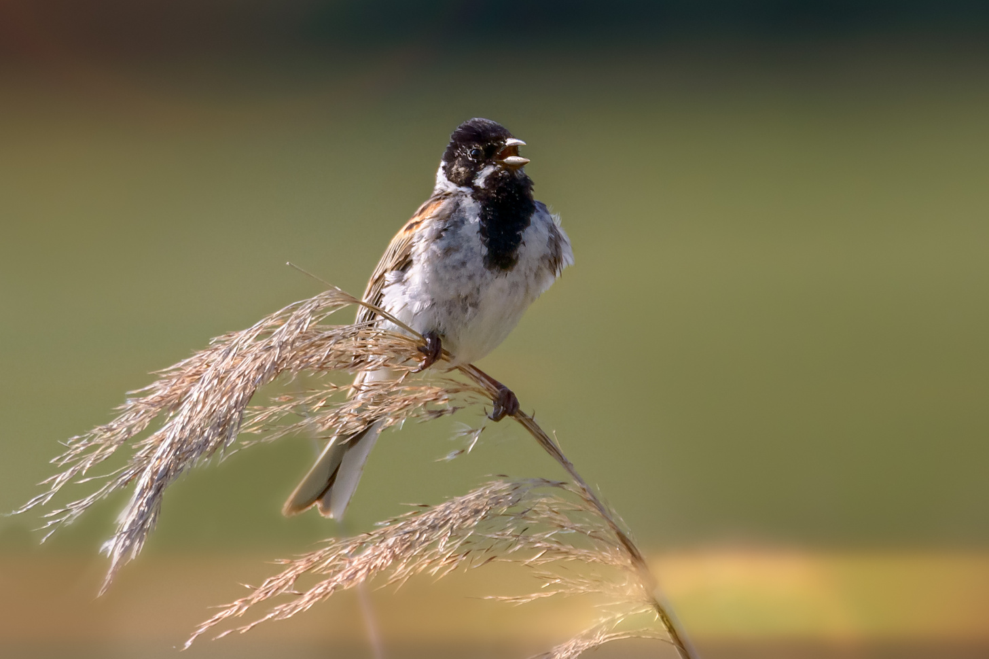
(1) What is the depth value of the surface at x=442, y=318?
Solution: 416 millimeters.
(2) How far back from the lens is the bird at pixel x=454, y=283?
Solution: 412 millimeters.
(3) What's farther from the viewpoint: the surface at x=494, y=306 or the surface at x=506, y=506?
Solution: The surface at x=494, y=306.
